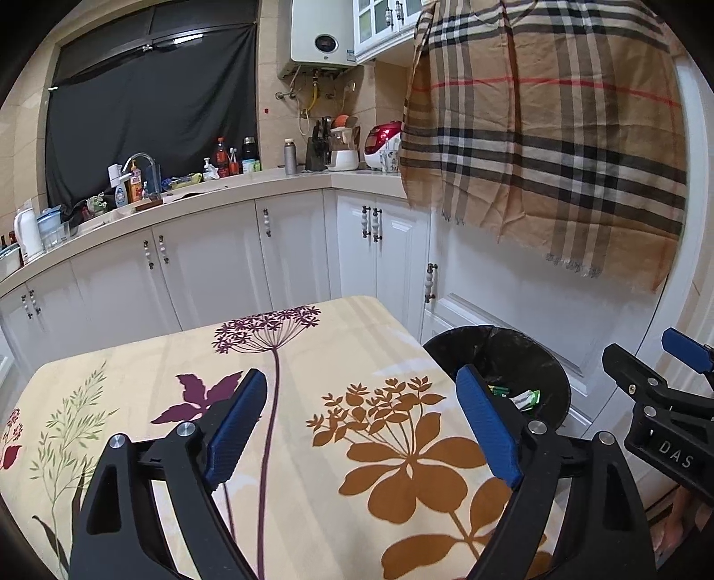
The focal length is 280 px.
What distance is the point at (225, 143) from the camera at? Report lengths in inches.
approximately 49.8 in
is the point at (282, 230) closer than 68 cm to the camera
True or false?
false
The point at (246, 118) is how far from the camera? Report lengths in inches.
approximately 49.4 in
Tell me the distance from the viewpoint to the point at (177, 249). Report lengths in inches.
approximately 34.8 in
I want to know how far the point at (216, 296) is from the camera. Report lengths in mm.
approximately 1052 mm
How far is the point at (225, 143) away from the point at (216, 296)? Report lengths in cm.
approximately 94.2 cm
